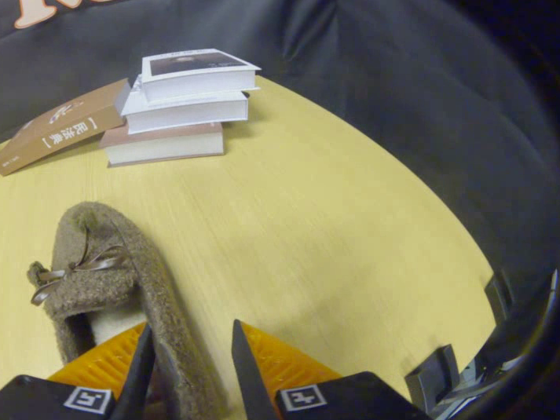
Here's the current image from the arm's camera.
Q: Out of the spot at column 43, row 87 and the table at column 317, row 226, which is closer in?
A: The table at column 317, row 226
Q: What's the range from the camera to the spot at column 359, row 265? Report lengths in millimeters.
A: 247 mm
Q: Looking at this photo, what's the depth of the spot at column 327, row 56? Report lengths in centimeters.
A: 79.8 cm
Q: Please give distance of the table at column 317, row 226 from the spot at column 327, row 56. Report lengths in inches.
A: 34.2 in
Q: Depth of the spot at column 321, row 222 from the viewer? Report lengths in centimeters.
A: 28.0 cm
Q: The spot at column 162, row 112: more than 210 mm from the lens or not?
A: Yes
